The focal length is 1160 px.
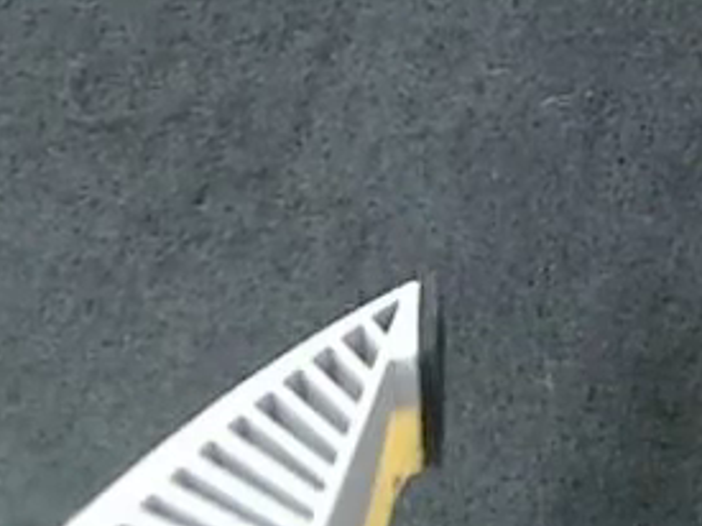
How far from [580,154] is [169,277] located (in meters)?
0.06

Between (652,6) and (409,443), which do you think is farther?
(652,6)

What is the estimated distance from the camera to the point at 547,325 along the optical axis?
0.16 metres

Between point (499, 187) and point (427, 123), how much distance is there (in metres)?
0.01

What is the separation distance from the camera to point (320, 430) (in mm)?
105

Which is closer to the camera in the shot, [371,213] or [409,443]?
[409,443]

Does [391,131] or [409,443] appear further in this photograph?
[391,131]

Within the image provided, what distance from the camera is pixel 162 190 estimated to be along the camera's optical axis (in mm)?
177

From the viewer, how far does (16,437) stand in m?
0.17

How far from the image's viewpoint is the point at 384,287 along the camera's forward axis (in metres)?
0.17

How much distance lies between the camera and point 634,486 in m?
0.16

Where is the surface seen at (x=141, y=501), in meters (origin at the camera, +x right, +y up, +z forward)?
(-0.016, -0.019, 0.099)

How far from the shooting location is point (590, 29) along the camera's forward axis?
17.0 centimetres

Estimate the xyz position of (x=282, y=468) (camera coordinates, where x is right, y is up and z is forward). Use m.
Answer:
(-0.006, -0.017, 0.101)

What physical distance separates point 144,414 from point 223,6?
6.2cm

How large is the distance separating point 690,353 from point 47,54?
4.22 inches

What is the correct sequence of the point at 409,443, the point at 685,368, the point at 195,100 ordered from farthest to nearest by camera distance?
the point at 195,100, the point at 685,368, the point at 409,443

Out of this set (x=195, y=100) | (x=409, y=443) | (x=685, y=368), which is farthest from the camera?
(x=195, y=100)

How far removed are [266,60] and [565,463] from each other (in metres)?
0.07

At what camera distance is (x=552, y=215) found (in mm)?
166

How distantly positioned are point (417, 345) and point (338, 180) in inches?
2.35

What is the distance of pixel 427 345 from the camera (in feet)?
0.39

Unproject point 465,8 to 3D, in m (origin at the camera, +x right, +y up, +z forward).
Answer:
(0.017, 0.039, 0.175)
